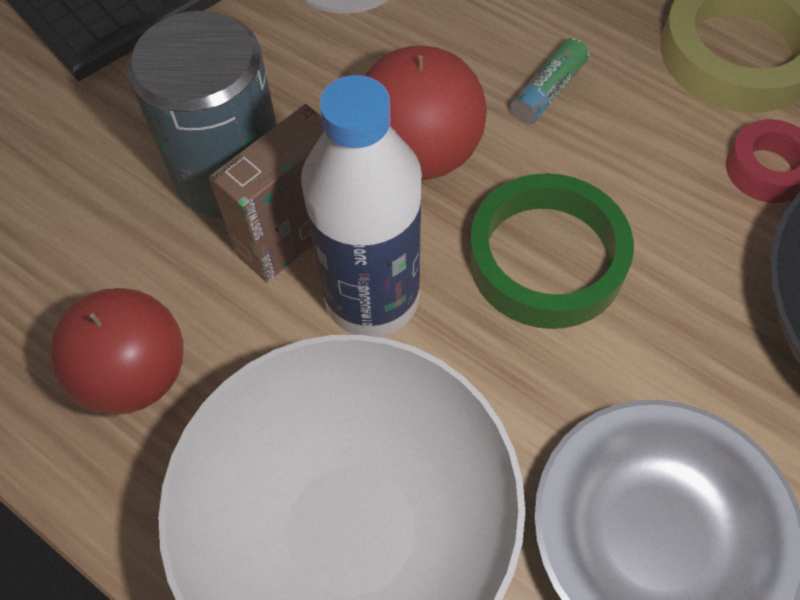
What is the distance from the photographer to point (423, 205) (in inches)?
21.24

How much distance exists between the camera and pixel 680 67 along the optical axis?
1.890 ft

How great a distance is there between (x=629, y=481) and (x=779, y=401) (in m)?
0.10

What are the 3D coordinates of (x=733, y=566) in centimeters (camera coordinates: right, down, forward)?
(17.0, 13.6, 42.4)

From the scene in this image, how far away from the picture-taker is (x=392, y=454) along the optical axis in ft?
1.49

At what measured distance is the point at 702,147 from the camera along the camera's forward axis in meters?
0.56

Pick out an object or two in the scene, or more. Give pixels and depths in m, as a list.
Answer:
- can [200, 97]: 0.441 m
- box [269, 194]: 0.452 m

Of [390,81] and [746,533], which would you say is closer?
[746,533]

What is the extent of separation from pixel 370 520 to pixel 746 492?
0.20 metres

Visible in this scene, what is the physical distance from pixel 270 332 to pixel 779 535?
0.973ft

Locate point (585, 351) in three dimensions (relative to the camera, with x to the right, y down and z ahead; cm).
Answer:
(10.9, 3.0, 48.9)

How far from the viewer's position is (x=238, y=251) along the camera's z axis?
0.51m

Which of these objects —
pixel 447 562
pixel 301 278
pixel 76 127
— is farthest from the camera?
pixel 76 127

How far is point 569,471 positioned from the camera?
1.439ft

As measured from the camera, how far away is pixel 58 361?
0.43 meters

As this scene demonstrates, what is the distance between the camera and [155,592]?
42.7 cm

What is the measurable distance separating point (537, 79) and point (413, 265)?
0.633 feet

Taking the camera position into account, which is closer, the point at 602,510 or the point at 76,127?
the point at 602,510
